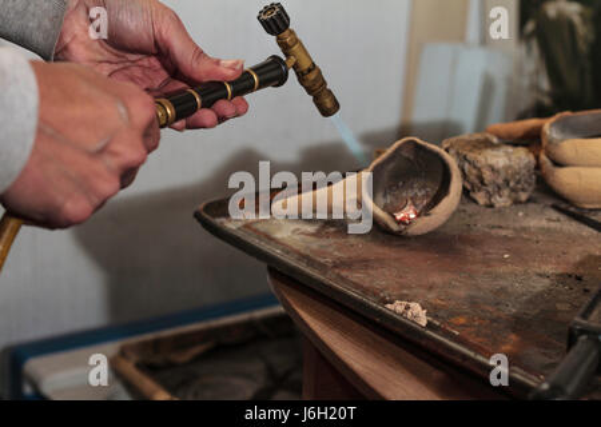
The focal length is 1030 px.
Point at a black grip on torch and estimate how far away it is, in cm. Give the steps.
Location: (221, 91)
Edge pixels: (156, 115), (287, 67)
Span in pixels = √((287 - 156)² + (115 - 67)²) = 140 px
Physical span ≈ 9.0 cm
Depth = focal length × physical span / span in pixels = 1030 × 9.0 / 140 = 66.2 cm
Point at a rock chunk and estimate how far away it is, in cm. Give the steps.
Location: (493, 168)
Edge pixels: (445, 140), (530, 192)
Span in pixels = √((530 - 445)² + (192 - 140)²) = 100 px
Physical span ≈ 7.5 cm
Depth = focal length × physical span / span in pixels = 1030 × 7.5 / 100 = 77.2 cm
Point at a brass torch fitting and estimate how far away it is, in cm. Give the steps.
Location: (307, 72)
Edge pixels: (283, 32), (333, 115)
Span in pixels = √((333 - 283)² + (115 - 32)²) = 97 px
Physical span ≈ 6.8 cm
Depth = focal length × physical span / span in pixels = 1030 × 6.8 / 97 = 72.2 cm
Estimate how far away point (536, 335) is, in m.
0.59
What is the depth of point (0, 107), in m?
0.55
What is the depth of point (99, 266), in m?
1.10
